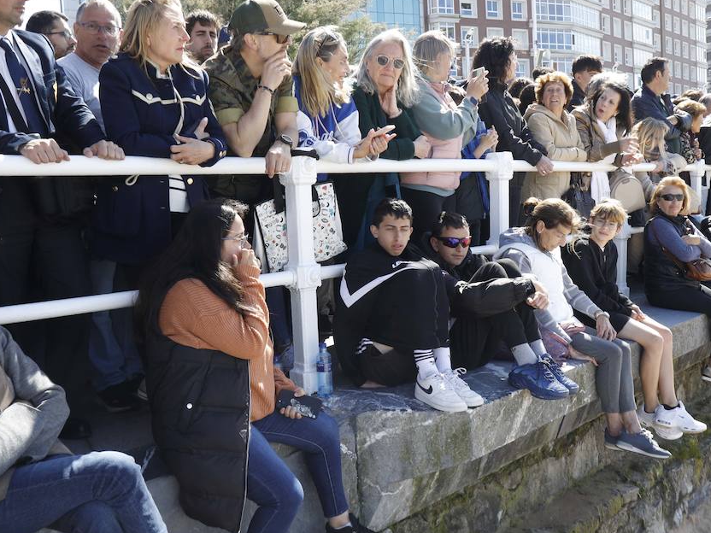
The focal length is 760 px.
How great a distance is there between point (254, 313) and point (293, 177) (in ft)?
2.51

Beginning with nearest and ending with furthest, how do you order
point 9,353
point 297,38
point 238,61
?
point 9,353
point 238,61
point 297,38

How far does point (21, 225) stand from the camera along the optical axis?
2972mm

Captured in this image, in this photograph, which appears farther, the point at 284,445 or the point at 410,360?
the point at 410,360

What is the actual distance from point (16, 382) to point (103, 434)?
62cm

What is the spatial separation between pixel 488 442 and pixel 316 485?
0.93 m

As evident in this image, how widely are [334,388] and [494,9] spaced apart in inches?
2254

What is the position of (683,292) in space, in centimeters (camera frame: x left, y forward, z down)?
(-247, 554, 20)

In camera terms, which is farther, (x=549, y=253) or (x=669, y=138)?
(x=669, y=138)

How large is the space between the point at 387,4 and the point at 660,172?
45586 mm

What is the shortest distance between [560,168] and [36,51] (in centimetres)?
320

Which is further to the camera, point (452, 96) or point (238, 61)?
point (452, 96)

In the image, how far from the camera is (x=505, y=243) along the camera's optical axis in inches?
179

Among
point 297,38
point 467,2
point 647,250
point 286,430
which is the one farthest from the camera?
point 467,2

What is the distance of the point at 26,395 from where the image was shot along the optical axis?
7.93 ft

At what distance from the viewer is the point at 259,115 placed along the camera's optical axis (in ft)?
10.8

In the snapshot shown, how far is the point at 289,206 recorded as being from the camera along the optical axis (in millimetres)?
3363

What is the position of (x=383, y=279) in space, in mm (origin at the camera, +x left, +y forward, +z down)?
(-132, 3517, 62)

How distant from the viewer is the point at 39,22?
421cm

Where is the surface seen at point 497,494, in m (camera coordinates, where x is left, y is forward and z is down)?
(-0.74, 3.86, 1.19)

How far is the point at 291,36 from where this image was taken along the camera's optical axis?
351cm

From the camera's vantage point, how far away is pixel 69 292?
3.10 m

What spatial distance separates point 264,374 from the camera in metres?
2.91
